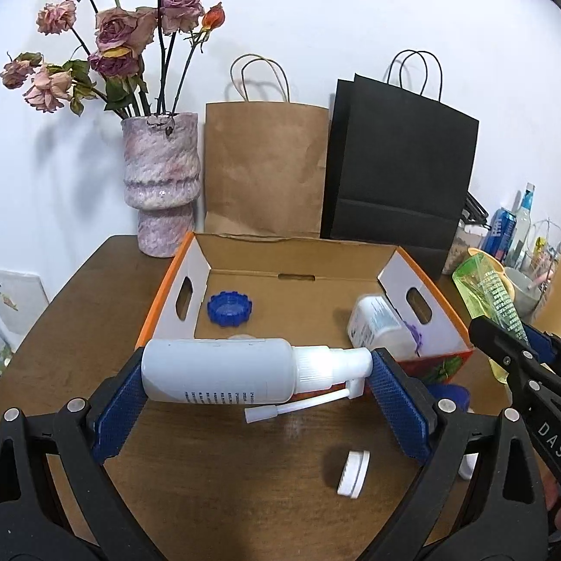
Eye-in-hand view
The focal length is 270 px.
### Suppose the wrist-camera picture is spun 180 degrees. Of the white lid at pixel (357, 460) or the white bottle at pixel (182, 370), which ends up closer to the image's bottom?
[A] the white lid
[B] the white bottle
B

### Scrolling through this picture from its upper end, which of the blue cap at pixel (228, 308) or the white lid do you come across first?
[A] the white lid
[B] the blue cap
B

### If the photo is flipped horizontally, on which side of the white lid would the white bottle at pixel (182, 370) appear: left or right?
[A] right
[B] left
A

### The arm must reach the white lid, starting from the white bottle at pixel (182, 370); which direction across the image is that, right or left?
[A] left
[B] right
B

